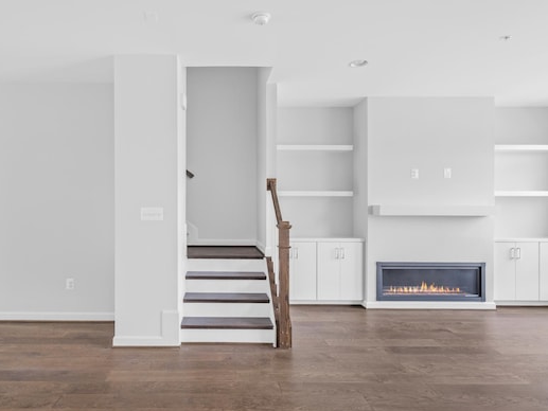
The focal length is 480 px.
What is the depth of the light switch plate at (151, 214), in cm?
420.7
